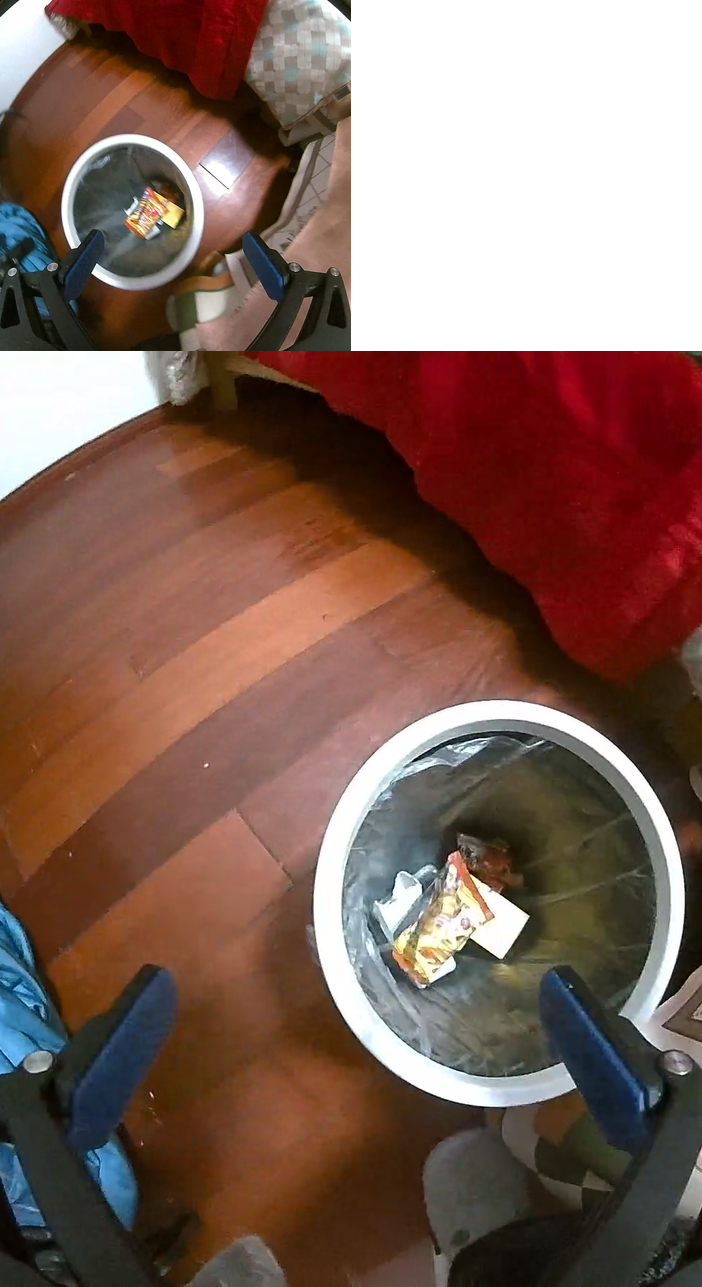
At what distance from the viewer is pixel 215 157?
0.50 m

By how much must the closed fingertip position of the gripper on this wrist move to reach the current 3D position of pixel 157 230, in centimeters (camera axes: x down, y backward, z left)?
(9.9, -29.0, 4.7)

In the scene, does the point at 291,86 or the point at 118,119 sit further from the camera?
the point at 118,119

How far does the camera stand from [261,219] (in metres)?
0.45

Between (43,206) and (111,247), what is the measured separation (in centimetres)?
50.3

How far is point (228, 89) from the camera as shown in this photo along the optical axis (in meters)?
0.40

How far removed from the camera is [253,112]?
1.665 ft

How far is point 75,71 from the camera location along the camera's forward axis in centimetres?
68.4

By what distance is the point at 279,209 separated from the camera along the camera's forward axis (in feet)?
1.45

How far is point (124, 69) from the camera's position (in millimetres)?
621

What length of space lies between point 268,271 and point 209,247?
16.57 inches

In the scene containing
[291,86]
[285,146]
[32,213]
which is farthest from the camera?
[32,213]

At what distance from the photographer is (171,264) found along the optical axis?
218 mm

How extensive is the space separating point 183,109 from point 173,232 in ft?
1.30

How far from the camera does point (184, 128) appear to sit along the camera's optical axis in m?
0.53

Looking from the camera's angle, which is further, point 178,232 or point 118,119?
point 118,119

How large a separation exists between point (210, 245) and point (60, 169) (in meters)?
0.63

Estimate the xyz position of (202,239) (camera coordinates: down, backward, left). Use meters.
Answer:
(0.185, -0.459, -0.078)

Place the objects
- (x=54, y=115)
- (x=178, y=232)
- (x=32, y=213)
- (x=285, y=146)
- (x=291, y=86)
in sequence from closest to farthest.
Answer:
(x=291, y=86), (x=178, y=232), (x=285, y=146), (x=32, y=213), (x=54, y=115)

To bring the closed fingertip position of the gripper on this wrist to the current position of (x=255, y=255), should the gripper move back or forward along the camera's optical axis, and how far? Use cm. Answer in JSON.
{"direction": "back", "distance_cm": 4.4}

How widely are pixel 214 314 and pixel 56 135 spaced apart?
32.99 inches

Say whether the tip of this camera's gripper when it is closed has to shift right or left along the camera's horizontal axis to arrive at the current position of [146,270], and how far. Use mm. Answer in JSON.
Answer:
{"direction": "left", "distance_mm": 49}

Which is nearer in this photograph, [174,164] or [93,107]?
[174,164]

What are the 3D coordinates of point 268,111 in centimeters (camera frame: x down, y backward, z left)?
(-20.7, -44.7, -29.7)

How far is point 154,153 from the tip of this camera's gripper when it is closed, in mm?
158

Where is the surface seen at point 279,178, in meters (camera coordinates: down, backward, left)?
(0.005, -0.459, -0.330)

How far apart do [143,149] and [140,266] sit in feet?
0.67
